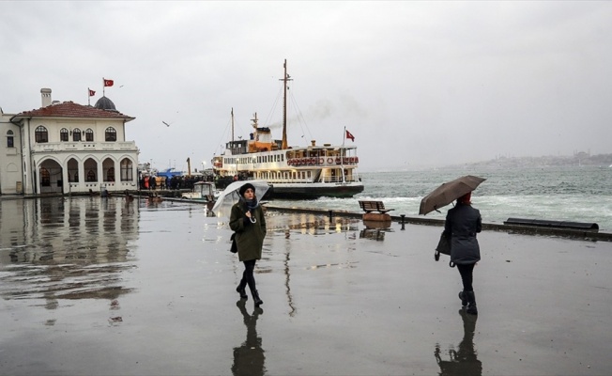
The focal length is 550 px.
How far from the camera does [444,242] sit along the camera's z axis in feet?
25.2

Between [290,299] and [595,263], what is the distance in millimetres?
6446

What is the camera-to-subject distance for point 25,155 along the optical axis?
54.8 meters

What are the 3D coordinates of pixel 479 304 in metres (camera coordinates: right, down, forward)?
(2.49, 1.67, 7.84)

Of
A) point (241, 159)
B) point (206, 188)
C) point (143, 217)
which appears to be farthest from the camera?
point (241, 159)

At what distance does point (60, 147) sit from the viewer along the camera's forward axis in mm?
52906

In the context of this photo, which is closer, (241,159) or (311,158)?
(311,158)

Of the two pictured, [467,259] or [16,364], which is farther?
[467,259]

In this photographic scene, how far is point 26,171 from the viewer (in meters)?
54.8

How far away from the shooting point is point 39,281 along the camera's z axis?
9992 mm

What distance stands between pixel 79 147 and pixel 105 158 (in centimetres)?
282

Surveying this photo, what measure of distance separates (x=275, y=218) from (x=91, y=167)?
4010cm

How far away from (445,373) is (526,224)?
12918 mm

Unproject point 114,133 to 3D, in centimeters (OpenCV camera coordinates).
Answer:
(-2036, -585, 5816)

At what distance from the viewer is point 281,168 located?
5747 cm

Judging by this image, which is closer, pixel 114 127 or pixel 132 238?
pixel 132 238

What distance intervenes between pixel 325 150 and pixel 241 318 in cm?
4836

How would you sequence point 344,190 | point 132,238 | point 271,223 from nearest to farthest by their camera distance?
point 132,238, point 271,223, point 344,190

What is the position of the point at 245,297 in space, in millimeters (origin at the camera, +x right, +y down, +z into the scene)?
(-919, 1660, 8281)

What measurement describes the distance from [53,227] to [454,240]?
17.4m

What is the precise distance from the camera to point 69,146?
53000 mm

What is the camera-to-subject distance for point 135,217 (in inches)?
985

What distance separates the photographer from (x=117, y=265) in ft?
38.2
